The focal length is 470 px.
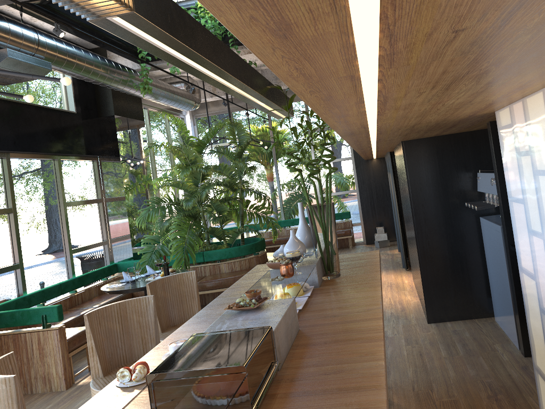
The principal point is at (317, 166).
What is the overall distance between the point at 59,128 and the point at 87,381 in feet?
12.1

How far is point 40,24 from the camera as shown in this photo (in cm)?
664

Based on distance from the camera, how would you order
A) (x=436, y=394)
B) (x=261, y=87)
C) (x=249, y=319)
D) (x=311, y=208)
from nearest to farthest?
(x=249, y=319), (x=261, y=87), (x=311, y=208), (x=436, y=394)

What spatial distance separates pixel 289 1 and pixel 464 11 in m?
0.37

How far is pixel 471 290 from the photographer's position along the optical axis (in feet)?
16.8

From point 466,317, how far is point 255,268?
8.17 ft

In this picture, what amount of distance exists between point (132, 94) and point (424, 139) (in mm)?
4876

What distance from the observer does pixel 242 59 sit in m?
2.59

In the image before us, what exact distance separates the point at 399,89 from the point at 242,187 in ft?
22.9

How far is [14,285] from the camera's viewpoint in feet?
19.1

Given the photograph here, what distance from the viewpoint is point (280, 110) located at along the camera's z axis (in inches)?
144

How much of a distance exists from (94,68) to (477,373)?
5.75m

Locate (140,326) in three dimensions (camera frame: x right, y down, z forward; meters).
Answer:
(-1.20, 1.08, 3.20)

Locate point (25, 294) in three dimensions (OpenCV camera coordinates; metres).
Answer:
(-3.57, 1.57, 5.79)

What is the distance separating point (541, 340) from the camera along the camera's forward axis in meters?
2.88

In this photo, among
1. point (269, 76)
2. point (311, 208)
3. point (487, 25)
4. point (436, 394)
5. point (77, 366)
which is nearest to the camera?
point (487, 25)

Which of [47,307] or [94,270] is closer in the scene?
[47,307]

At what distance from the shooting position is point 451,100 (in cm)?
225

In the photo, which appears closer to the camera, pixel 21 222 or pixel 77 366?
pixel 77 366

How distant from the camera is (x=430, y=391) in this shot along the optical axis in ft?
12.0

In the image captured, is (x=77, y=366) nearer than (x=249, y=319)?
No

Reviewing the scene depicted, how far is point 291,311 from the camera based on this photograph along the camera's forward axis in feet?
7.06

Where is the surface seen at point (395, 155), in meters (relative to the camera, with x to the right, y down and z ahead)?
(1.15, -0.17, 6.98)
